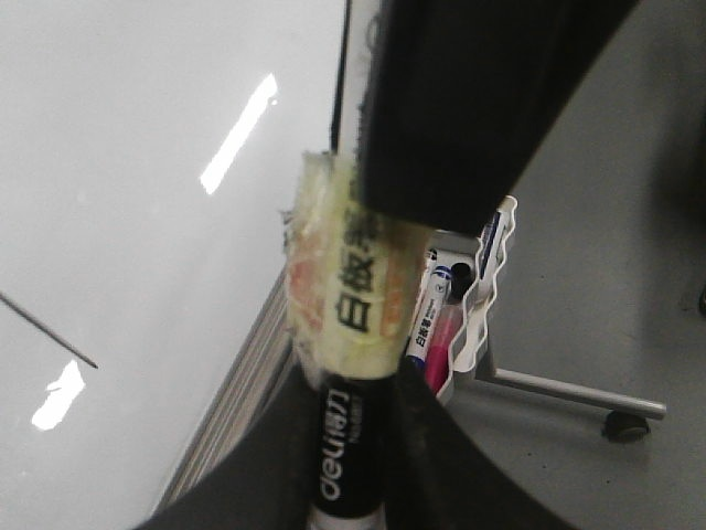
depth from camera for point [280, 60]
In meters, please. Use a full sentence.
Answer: The depth of point [280, 60] is 0.271 m.
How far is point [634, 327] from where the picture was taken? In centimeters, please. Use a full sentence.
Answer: The camera sees point [634, 327] at a depth of 103.9 cm.
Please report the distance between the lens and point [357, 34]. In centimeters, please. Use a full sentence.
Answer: The distance between the lens and point [357, 34] is 6.8 cm.
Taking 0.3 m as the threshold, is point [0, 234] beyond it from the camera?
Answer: No
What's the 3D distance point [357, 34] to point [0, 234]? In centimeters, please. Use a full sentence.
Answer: Between point [357, 34] and point [0, 234], the distance is 16.9 cm.
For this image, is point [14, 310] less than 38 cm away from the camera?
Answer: Yes
